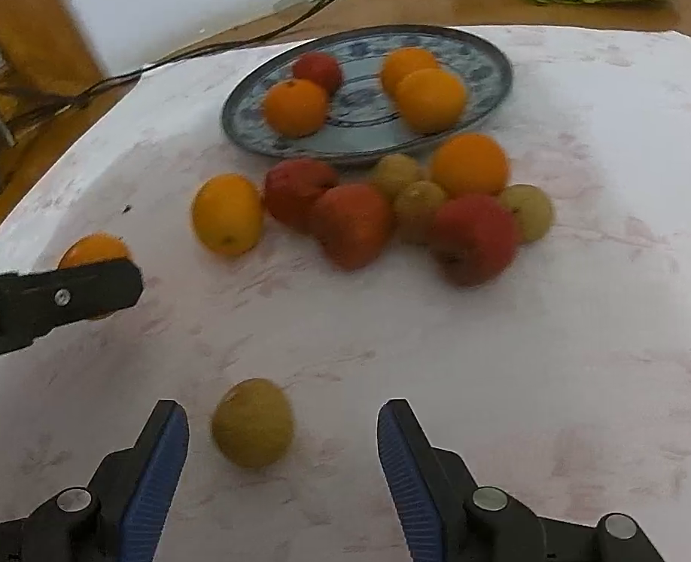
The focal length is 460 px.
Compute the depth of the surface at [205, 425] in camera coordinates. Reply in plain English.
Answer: 6.0 inches.
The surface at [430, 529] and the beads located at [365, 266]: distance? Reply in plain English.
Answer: I can't tell, because I don't see any beads.
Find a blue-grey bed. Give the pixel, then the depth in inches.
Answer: I can't tell, because I don't see any blue-grey bed.
